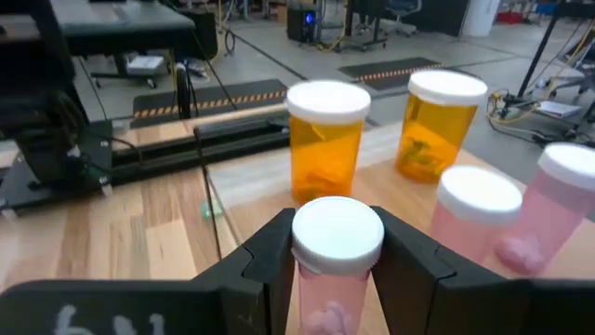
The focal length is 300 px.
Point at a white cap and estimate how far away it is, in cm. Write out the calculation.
Location: (337, 228)
Endpoints: (293, 235), (383, 235)
Span in the image = 383 - 293 = 90 px
True span: about 2.5 cm
Distance from the camera = focal length * true span / span in the image = 300 * 2.5 / 90 = 8.3 cm
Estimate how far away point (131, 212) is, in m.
0.385
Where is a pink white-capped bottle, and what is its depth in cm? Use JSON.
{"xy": [480, 198], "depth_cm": 10.1}
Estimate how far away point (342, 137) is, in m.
0.156
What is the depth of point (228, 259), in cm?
6.7
